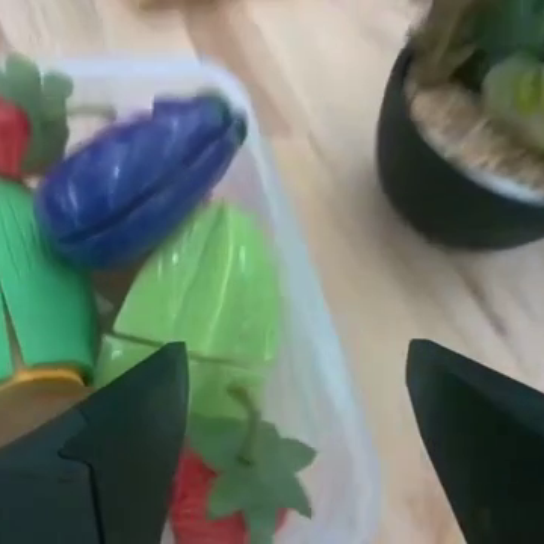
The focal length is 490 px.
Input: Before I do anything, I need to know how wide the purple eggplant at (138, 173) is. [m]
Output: 0.034 m
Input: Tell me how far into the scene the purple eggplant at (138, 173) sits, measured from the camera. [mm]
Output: 132 mm
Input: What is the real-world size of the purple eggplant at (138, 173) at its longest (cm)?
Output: 6.9 cm
